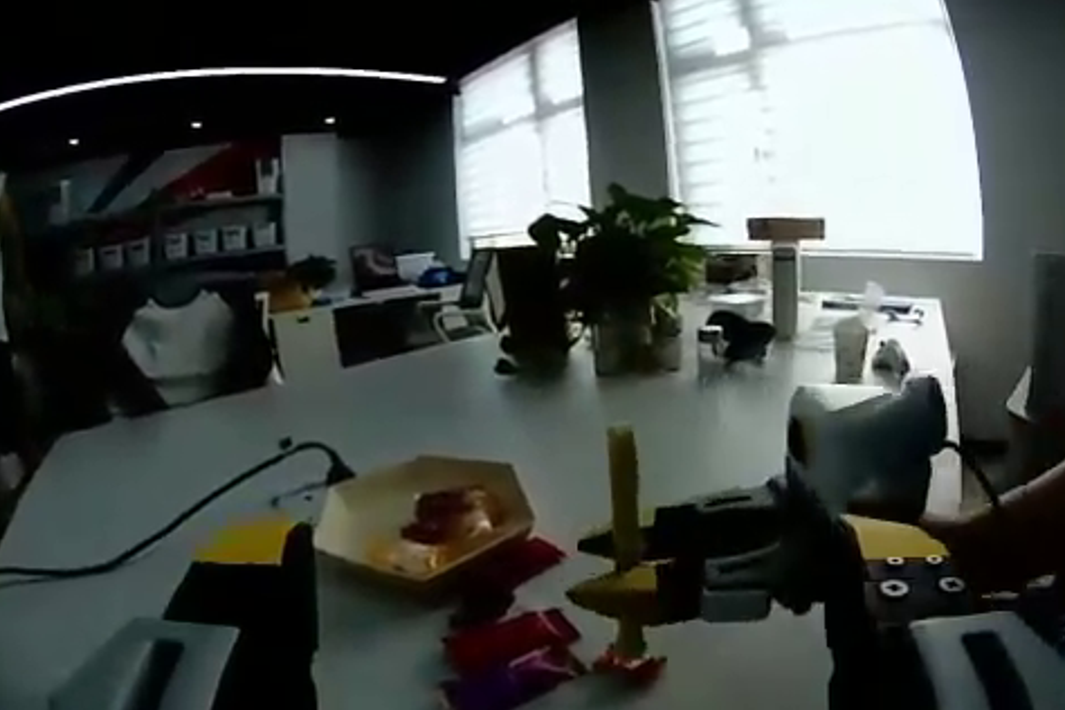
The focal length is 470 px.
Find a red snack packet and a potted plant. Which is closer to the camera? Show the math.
Red snack packet: pixel (477, 648), depth ≈ 24.0 cm
Potted plant: pixel (632, 255), depth ≈ 89.7 cm
Comparison: 24.0 < 89.7
Answer: red snack packet
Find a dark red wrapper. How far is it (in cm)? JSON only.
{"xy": [477, 699], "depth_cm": 19.8}
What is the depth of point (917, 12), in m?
1.428
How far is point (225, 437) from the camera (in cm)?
60.4
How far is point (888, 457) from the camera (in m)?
0.166
